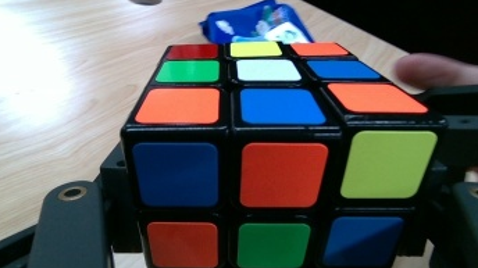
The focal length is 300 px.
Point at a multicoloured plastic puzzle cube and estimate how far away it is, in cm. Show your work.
Location: (279, 142)
Endpoints: (128, 169), (427, 169)
Span in the image = 427 - 128 = 299 px
Actual span ≈ 6.2 cm
Distance = focal length * actual span / span in the image = 300 * 6.2 / 299 = 6.2 cm
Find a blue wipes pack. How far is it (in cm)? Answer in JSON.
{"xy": [264, 22], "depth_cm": 35.2}
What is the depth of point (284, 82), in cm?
7.6
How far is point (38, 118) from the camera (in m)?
0.249
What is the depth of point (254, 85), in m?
0.074
